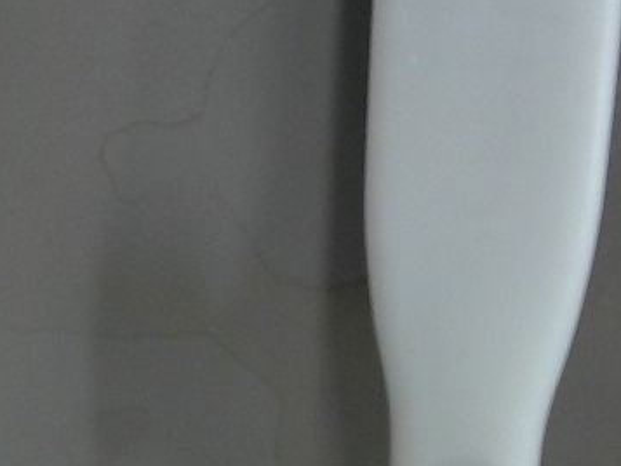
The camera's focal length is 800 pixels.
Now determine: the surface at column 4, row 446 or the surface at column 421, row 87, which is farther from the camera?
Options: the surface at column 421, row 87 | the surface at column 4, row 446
the surface at column 4, row 446
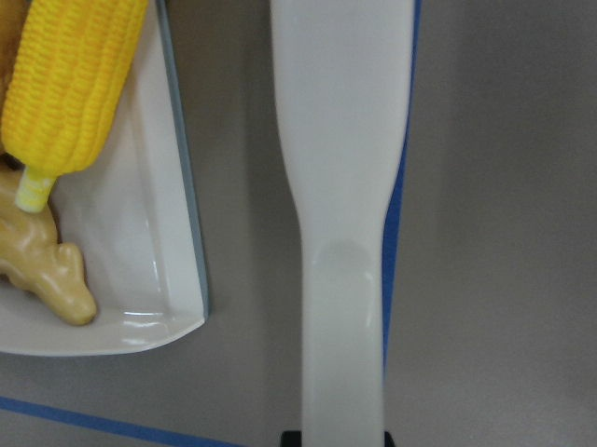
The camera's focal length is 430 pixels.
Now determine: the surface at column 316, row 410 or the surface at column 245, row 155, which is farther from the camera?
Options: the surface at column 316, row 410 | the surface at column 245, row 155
the surface at column 245, row 155
